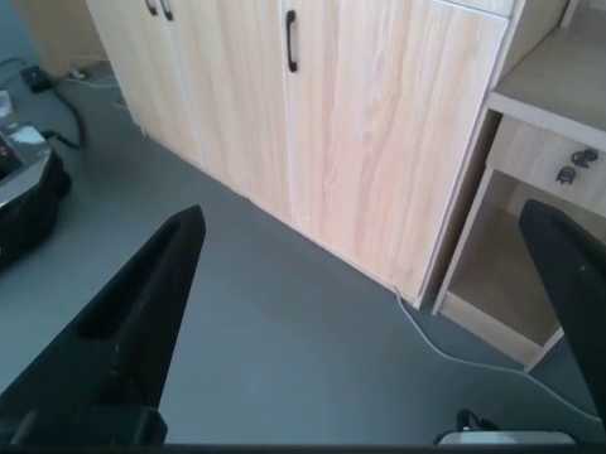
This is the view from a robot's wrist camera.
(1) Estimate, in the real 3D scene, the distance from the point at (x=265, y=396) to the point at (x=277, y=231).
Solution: 51.0 centimeters
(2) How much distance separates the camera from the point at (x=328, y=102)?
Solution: 88.4 centimeters
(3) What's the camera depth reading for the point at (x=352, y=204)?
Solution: 102.8 centimeters
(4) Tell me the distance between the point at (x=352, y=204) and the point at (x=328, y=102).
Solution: 26.2 centimeters
